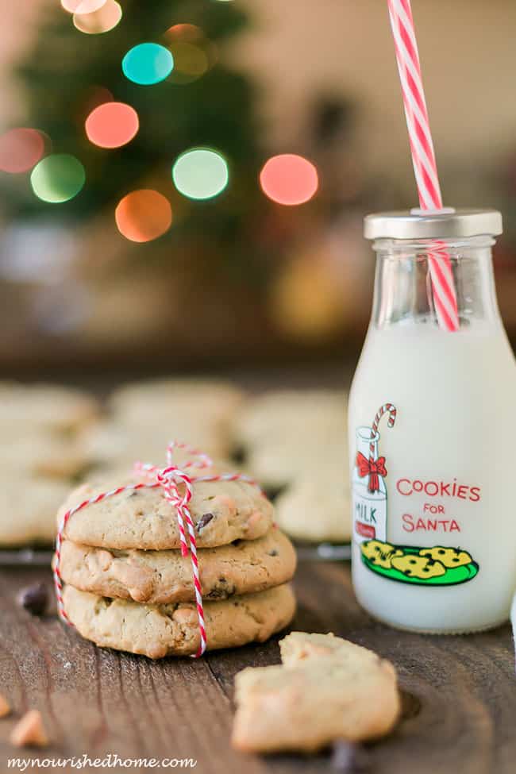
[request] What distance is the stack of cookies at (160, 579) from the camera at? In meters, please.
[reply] Approximately 0.42 meters
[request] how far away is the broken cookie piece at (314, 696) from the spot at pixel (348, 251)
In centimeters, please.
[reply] Approximately 68 centimeters
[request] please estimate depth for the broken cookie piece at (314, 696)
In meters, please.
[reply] Approximately 0.38 meters
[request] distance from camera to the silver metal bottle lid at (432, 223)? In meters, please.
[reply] Approximately 0.42 meters
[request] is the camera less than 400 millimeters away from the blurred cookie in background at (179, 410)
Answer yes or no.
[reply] No
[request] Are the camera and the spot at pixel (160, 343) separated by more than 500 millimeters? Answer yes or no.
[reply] Yes
